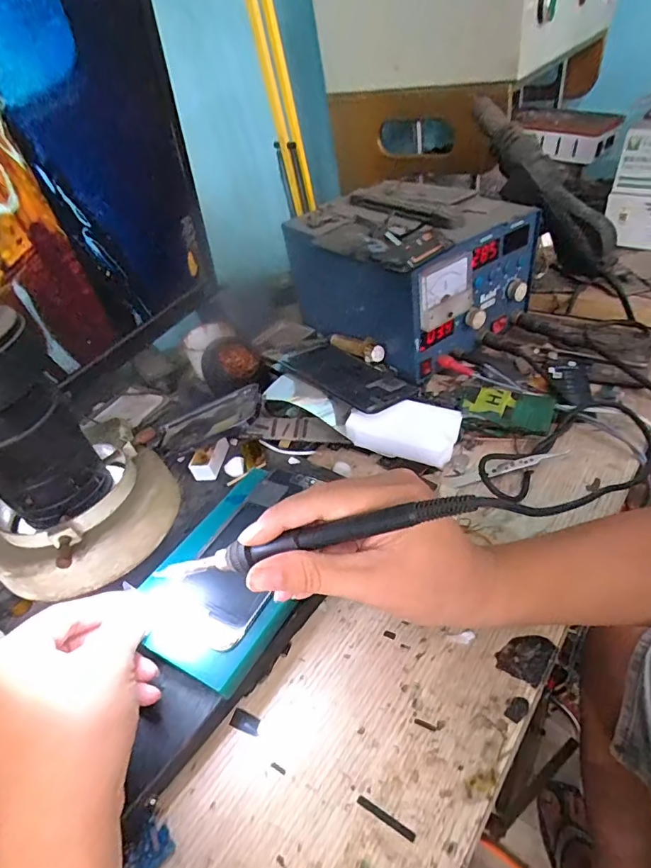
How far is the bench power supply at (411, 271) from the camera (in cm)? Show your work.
Edge pixels: (282, 231), (541, 231)
Real span parallel to the image plane ≈ 29.4 cm
Apparent span = 541 - 282 = 259 px
Focal length ≈ 480 px
Distance = focal length × real span / apparent span = 480 × 29.4 / 259 = 54.5 cm
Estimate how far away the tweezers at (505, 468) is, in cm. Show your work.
Edge pixels: (445, 484), (566, 452)
Real span parallel to the image plane ≈ 10.9 cm
Apparent span = √((566 - 445)² + (484 - 452)²) = 125 px
Distance = focal length × real span / apparent span = 480 × 10.9 / 125 = 41.9 cm
